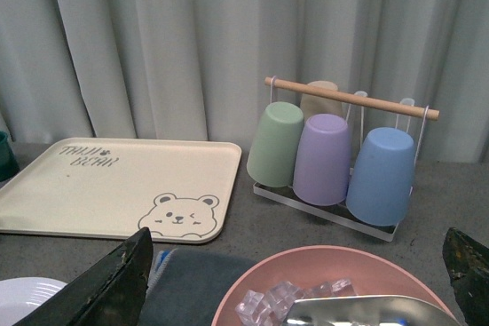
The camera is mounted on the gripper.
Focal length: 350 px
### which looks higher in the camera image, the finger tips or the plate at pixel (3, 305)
the finger tips

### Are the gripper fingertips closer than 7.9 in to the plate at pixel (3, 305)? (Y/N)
N

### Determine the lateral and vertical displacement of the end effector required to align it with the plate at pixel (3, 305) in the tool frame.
left 11.5 in, down 10.4 in

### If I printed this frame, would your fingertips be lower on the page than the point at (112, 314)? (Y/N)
N

